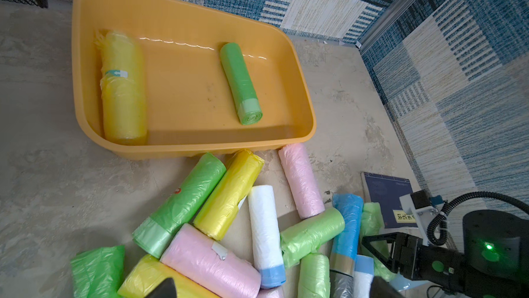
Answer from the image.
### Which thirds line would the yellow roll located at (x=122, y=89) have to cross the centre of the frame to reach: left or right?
right

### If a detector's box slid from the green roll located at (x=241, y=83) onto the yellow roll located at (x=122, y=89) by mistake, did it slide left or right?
left

